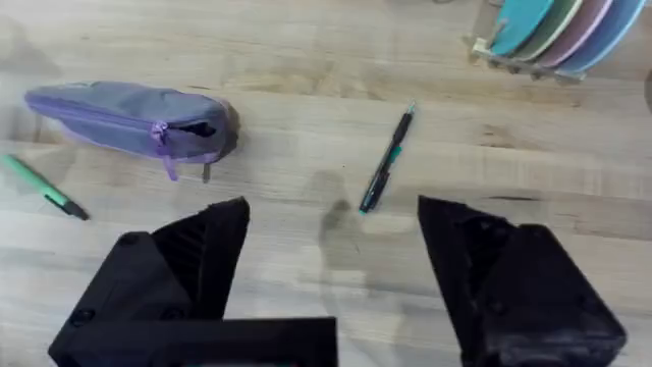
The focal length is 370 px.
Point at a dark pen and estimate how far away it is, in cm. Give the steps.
Position in the image: (387, 157)
Opposite edges: (363, 213), (414, 108)
Size in the image = √((414 - 363)² + (213 - 108)²) = 117 px
Physical size ≈ 14.0 cm
Depth = focal length · physical size / size in the image = 370 · 14.0 / 117 = 44.3 cm
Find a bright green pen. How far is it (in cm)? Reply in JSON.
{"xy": [46, 189], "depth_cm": 47.3}
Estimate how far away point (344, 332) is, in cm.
43.1
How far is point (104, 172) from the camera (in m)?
0.477
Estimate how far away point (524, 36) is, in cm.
35.7
